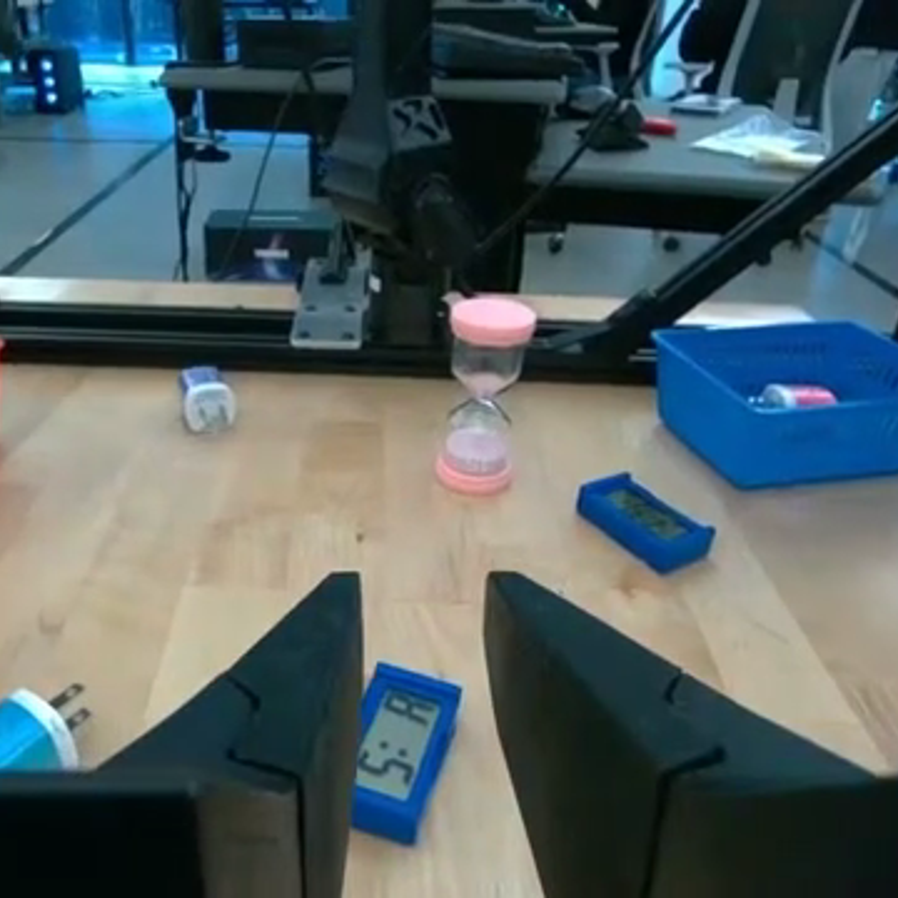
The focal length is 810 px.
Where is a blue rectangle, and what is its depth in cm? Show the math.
Position in the image: (400, 747)
Endpoints: (374, 834), (420, 674)
Apparent size = √((420 - 374)² + (834 - 674)²) = 166 px
True size ≈ 6.2 cm
Depth = focal length × true size / apparent size = 810 × 6.2 / 166 = 30.3 cm
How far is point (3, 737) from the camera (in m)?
0.264
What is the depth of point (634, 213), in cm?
85.3
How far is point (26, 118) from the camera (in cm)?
534.8
